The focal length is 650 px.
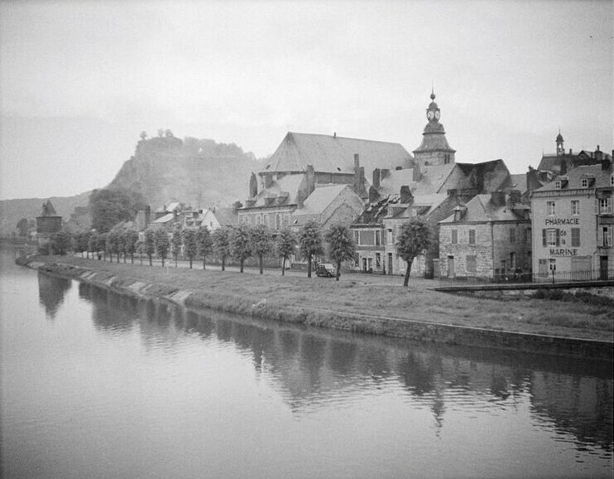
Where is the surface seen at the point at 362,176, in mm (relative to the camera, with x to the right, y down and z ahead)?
(5401, -6213, 63344)

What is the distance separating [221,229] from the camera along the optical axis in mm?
58812

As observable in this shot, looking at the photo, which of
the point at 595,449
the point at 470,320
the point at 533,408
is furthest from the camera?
the point at 470,320

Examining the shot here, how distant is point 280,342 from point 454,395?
1135 centimetres

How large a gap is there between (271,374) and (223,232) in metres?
33.1

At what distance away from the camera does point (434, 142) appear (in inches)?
3142

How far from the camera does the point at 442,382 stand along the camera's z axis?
23.6m

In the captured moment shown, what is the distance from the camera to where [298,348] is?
29984 mm

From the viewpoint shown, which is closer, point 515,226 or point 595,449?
point 595,449

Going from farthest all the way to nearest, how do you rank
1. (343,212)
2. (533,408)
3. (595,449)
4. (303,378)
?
(343,212), (303,378), (533,408), (595,449)

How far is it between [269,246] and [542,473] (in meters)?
38.7

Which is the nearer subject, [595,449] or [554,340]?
[595,449]

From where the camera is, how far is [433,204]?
4797cm

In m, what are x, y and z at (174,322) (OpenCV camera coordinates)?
(-7.97, 4.99, 38.72)

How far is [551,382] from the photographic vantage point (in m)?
22.8

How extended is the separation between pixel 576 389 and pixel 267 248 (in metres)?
33.4

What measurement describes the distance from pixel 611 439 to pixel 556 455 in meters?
2.10

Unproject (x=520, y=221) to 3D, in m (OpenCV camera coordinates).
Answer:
(14.11, -1.17, 42.56)

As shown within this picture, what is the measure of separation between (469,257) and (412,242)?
17.5ft

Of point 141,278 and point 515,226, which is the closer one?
point 515,226

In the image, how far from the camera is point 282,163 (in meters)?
76.3

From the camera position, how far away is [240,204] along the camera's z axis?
74438 mm

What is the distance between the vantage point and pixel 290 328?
34.8 metres
